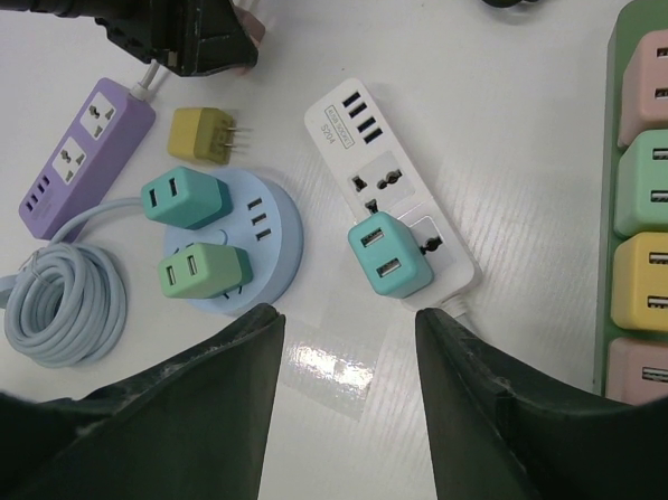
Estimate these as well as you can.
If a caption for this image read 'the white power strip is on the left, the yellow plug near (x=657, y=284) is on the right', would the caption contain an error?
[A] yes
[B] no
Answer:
[B] no
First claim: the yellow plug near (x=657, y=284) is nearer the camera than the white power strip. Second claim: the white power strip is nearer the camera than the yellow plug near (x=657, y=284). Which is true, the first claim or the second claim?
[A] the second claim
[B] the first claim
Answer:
[B] the first claim
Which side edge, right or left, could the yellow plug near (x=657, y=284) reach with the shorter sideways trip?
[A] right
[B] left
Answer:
[A] right
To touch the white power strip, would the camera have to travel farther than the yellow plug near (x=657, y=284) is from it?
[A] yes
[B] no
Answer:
[A] yes
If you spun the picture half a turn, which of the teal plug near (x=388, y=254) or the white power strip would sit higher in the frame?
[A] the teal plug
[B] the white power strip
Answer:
[A] the teal plug
